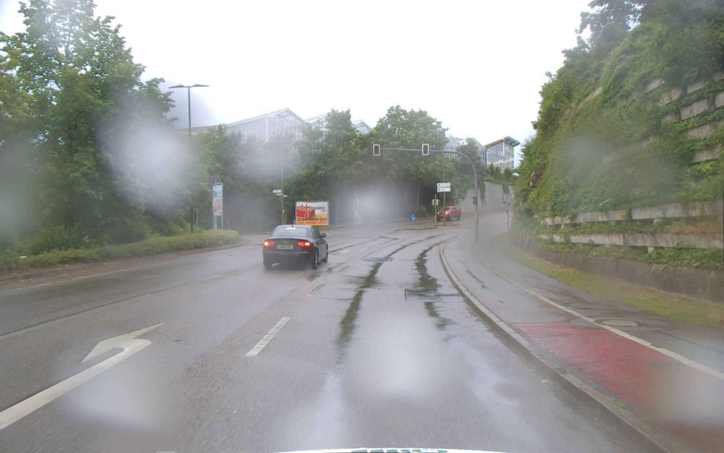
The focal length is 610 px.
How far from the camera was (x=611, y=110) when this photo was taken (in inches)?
776

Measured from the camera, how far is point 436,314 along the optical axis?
10319mm

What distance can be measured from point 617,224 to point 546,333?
8.20 meters

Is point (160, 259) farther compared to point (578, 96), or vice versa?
point (578, 96)

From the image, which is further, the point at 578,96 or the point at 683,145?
the point at 578,96

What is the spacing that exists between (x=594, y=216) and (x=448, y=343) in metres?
10.7

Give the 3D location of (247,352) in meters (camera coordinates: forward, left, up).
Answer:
(7.18, 1.43, -1.46)

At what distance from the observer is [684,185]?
12721 millimetres

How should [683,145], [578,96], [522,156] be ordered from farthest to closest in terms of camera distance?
[522,156], [578,96], [683,145]

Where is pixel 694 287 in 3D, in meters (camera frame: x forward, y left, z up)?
(11.07, -5.93, -1.11)

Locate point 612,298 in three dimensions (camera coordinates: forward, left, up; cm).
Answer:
(1186, -475, -140)

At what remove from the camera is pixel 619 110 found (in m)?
17.8

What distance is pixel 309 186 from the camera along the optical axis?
69412 millimetres

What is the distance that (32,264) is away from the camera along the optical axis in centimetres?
1716

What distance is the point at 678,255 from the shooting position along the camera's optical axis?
11969mm

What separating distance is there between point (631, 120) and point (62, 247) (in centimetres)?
1759

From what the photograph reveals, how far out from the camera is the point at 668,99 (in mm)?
15427

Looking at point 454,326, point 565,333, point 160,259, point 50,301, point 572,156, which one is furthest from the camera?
point 160,259

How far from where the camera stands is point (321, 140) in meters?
70.2

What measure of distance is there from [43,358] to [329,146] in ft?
203

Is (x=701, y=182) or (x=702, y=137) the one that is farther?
(x=702, y=137)

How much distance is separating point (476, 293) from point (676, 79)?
7.20 meters

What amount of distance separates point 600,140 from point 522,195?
15.9 metres
